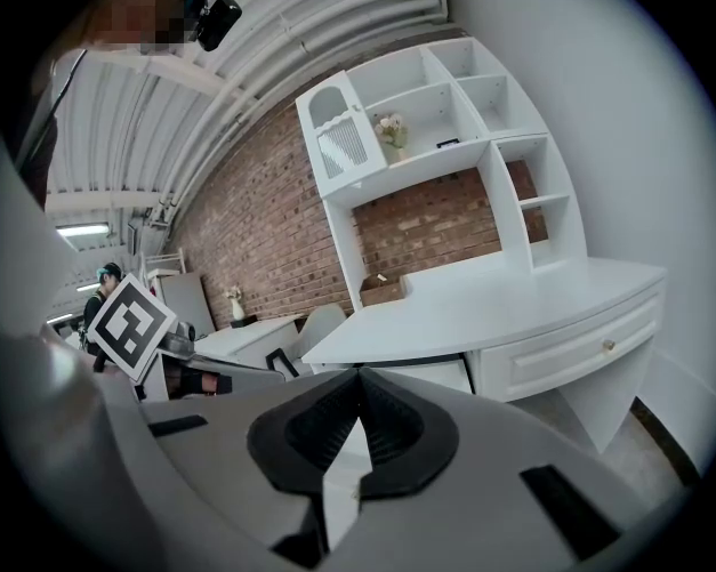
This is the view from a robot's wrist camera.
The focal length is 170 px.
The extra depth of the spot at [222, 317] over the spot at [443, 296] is 119.8 centimetres.
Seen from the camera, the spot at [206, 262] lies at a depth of 173.5 centimetres.
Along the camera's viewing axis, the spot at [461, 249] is 80.9 centimetres out.
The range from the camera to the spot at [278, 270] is 127.5 centimetres.
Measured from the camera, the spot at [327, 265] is 110.9 centimetres away.
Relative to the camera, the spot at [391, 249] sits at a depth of 94.3 centimetres.
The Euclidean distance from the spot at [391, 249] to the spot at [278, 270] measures 87.7 centimetres.
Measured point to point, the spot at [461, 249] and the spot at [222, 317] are 247.0 centimetres apart.
